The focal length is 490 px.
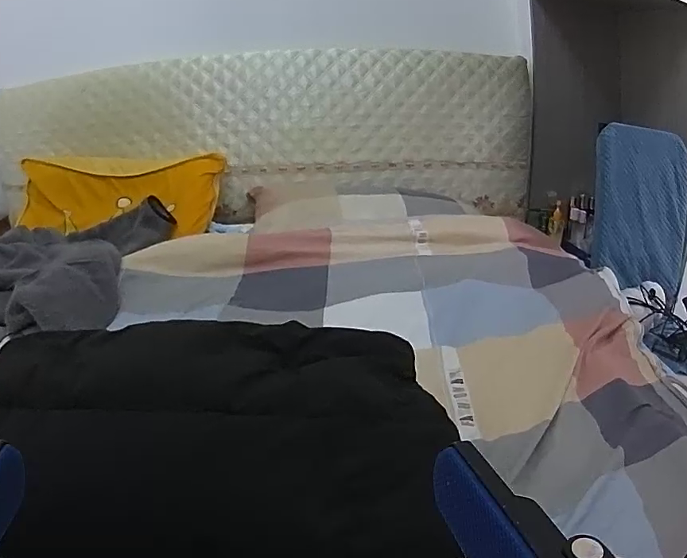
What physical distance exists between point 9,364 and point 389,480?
0.382 meters

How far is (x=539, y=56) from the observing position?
1382 millimetres

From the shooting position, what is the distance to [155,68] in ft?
4.273

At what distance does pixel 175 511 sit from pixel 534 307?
74.5cm

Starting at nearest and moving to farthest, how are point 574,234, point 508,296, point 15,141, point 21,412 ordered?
point 21,412, point 508,296, point 15,141, point 574,234

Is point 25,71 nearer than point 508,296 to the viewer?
No

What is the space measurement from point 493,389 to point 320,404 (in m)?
0.351

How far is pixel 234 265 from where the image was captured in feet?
3.362

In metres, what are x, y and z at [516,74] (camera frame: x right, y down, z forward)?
(0.578, -0.635, 1.393)

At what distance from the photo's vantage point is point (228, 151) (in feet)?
4.591

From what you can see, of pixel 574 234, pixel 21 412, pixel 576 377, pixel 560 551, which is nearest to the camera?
pixel 560 551

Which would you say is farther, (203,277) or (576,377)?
(203,277)

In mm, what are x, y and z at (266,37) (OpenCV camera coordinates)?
(-201, -744, 1366)

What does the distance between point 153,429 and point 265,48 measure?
1.313 metres

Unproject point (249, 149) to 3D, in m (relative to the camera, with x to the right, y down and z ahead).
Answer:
(-0.269, -0.389, 1.404)

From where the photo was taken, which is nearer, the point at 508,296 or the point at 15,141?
the point at 508,296

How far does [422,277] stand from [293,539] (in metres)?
0.690

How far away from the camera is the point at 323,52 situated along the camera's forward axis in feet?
4.389

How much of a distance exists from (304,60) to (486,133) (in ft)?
1.954

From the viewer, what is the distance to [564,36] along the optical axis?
1.358 meters

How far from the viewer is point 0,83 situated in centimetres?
130.9

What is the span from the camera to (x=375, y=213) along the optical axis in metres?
1.228

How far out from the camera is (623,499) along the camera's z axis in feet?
1.480
